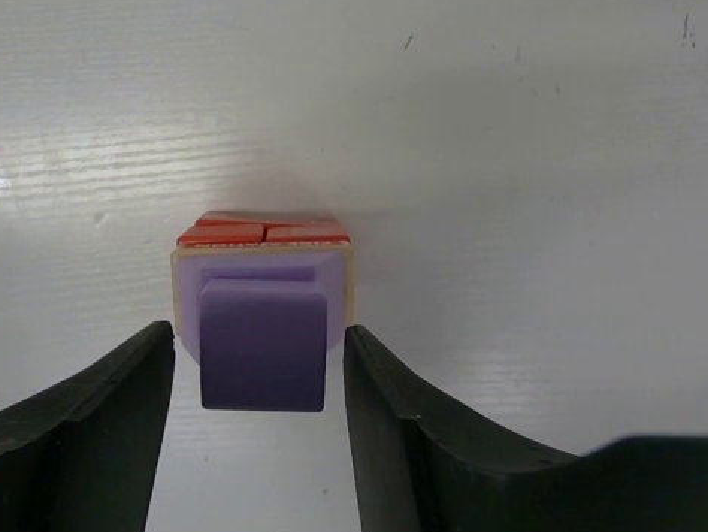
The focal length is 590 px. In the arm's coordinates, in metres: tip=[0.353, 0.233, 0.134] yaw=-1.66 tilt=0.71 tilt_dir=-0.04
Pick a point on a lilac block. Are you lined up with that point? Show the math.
Lilac block: at (260, 326)
Spot straight below the gripper: (256, 338)
Error right in the image ≈ 0.002 m
Error up in the image ≈ 0.005 m
Image right, in the arm's axes = (cos(yaw), sin(yaw)) = (cos(-1.66), sin(-1.66)) = (-0.089, -0.996)
Image up, in the arm's axes = (-sin(yaw), cos(yaw)) = (0.996, -0.089)
Move = error right × image right + error up × image up = 0.002 × (-0.089, -0.996) + 0.005 × (0.996, -0.089) = (0.005, -0.002) m
Target = tip + move = (0.353, 0.233) + (0.005, -0.002) = (0.358, 0.231) m
Distance to move = √(0.005² + (-0.002)²) = 0.005 m
Lined up (within 0.02 m)? 0.005 < 0.02, so yes
